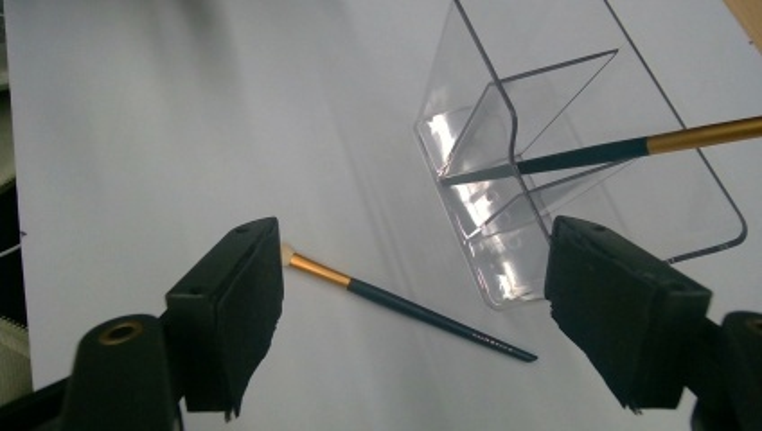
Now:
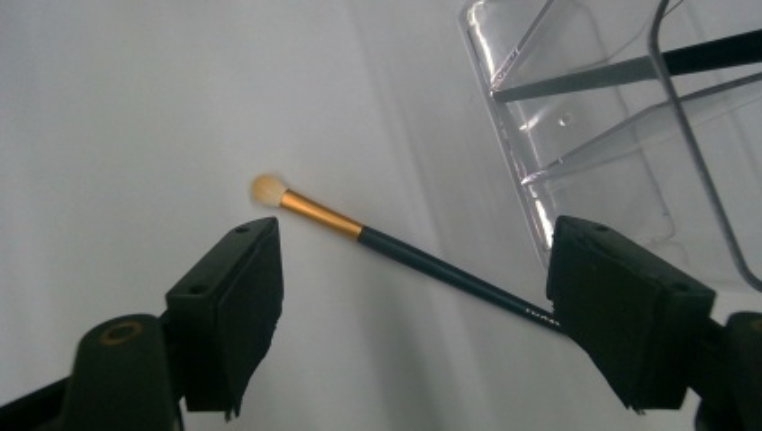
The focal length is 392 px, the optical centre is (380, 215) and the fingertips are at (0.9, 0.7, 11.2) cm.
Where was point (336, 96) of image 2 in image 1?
[328, 184]
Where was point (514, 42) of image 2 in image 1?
[451, 143]
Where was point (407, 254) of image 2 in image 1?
[385, 297]
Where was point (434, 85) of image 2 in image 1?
[397, 175]
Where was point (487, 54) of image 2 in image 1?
[435, 153]
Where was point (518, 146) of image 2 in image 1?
[460, 215]
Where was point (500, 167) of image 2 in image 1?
[448, 231]
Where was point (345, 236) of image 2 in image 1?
[338, 286]
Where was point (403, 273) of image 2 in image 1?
[383, 313]
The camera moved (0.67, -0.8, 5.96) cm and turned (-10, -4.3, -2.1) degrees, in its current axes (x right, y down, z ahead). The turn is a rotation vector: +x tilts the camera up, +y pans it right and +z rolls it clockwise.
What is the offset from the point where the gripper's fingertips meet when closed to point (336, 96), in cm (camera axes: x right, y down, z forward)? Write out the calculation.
In image 1: (328, 184)
Lens distortion: small
Corrected for the turn = (328, 184) rotated by (10, 4.3, 2.1) degrees = (359, 113)
Disparity in x = 359 − 336 = 23 px
Pixels from centre = 359 − 380 = -21 px
Depth = (focal length × move right − pixels from centre × move ahead) ÷ disparity = (392 × 0.67 − (-21) × 5.96) ÷ 23 = (262.64 − (-125.16)) ÷ 23 = 387.8 ÷ 23 = 16.9 cm
Right of the camera = (x − centre x) × depth ÷ focal length = (336 − 380) × 16.9 ÷ 392 = -1.9 cm
Down from the camera = (y − centre y) × depth ÷ focal length = (96 − 215) × 16.9 ÷ 392 = -5.1 cm
From the fingertips = (right, down, depth) − fingertips = (-1.9, -5.1, 16.9) − (0.9, 0.7, 11.2) = (-2.8, -5.8, 5.7) cm
Between the fingers? no
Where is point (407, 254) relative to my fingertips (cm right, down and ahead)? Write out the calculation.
In image 1: (385, 297)
Lens distortion: small
Corrected for the turn = (385, 297) rotated by (10, 4.3, 2.1) degrees = (412, 228)
Disparity in y = 228 − 254 = -26 px
Pixels from centre = 228 − 215 = 13 px
Depth = (focal length × move down − pixels from centre × move ahead) ÷ disparity = (392 × (-0.8) − 13 × 5.96) ÷ (-26) = (-313.6 − 77.48) ÷ (-26) = -391.08 ÷ (-26) = 15.0 cm
Right of the camera = (x − centre x) × depth ÷ focal length = (407 − 380) × 15.0 ÷ 392 = 1.0 cm
Down from the camera = (y − centre y) × depth ÷ focal length = (254 − 215) × 15.0 ÷ 392 = 1.5 cm
From the fingertips = (right, down, depth) − fingertips = (1.0, 1.5, 15.0) − (0.9, 0.7, 11.2) = (0.1, 0.8, 3.8) cm
Between the fingers? no
